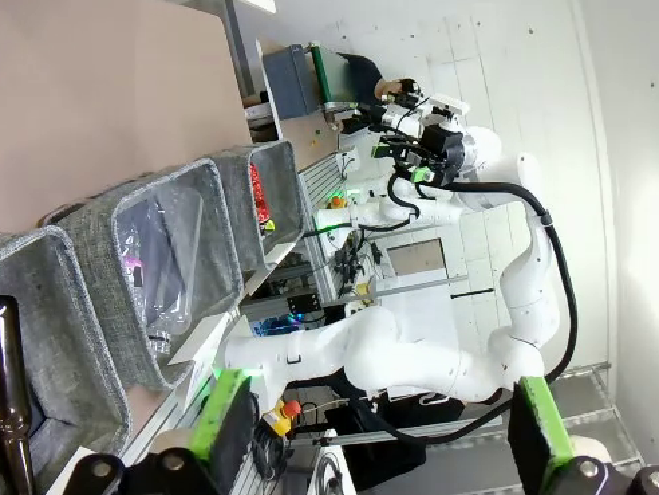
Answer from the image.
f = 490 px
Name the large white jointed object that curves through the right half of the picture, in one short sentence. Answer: It is a robot arm.
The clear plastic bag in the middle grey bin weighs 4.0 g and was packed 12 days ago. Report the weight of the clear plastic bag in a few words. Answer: 4.0 g
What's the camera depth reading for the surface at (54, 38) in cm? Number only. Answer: 51
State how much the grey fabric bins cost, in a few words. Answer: Can't tell from the photo.
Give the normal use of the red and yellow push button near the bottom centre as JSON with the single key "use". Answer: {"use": "stopping a machine in an emergency"}
